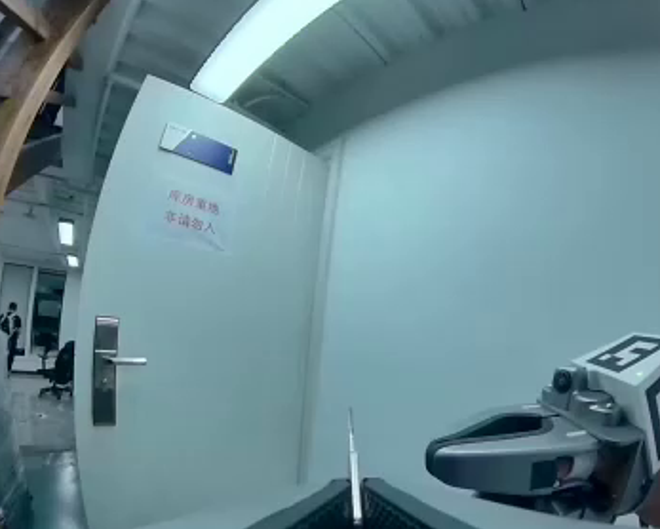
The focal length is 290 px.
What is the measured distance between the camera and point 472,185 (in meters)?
0.967

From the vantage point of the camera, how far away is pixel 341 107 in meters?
1.604

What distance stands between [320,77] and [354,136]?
542 mm

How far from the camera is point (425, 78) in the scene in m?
1.264

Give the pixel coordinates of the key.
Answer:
(352, 461)

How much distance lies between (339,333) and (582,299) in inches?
35.12

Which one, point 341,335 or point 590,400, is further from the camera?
point 341,335

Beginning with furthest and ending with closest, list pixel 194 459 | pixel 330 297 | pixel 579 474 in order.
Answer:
pixel 330 297 → pixel 194 459 → pixel 579 474

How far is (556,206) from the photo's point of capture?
0.754 meters

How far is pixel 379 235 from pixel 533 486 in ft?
3.620

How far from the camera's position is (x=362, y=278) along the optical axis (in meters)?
1.182

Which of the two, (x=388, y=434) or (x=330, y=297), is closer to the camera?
(x=388, y=434)

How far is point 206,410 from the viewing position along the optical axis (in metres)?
0.930

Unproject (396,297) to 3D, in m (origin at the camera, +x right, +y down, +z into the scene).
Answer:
(0.247, 0.119, 1.051)

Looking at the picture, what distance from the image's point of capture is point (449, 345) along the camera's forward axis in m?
0.860

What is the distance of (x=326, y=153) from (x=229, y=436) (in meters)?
1.437

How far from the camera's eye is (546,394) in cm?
16.8

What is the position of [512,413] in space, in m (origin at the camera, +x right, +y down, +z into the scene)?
(0.136, 0.105, 0.168)
